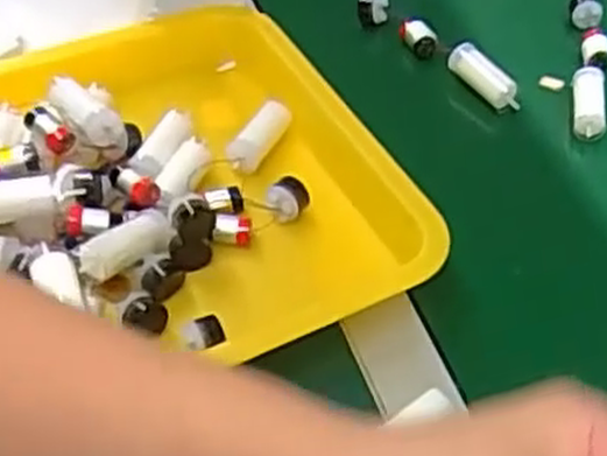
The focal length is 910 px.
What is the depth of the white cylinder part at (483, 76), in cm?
60.3
